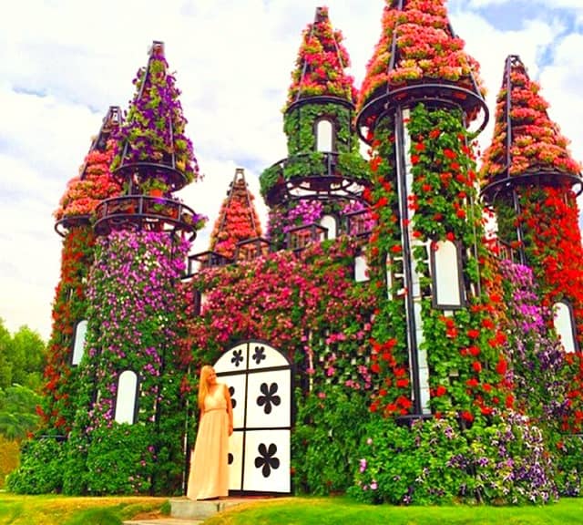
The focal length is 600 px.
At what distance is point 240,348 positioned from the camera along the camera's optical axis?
1395 cm

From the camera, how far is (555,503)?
9820 mm

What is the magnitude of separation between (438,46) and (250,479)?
9.73 metres

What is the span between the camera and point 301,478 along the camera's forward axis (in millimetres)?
11969

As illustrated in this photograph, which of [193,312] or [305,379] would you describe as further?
[193,312]

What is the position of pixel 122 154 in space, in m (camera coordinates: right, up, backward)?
(-4.65, 2.97, -16.64)

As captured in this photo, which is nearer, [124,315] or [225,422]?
[225,422]

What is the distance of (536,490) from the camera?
9.46 meters

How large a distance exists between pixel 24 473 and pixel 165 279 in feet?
19.2

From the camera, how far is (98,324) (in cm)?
1495

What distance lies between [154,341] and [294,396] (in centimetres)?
408

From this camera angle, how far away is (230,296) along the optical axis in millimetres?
14352

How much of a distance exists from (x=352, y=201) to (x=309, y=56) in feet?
17.9

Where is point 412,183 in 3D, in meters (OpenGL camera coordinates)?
(2.27, 1.48, -11.37)

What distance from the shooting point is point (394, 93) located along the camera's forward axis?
470 inches

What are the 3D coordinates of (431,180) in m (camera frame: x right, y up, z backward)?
(2.59, 1.53, -11.21)

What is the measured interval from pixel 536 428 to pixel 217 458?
578cm

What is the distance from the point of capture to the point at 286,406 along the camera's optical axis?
12.7 metres

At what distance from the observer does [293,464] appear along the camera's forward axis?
1212 cm

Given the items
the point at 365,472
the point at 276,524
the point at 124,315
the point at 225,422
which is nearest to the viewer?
the point at 276,524

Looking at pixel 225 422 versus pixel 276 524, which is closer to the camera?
pixel 276 524

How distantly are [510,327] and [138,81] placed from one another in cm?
1233

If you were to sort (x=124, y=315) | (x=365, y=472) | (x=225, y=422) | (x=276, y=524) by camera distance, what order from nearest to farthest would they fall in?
(x=276, y=524), (x=365, y=472), (x=225, y=422), (x=124, y=315)
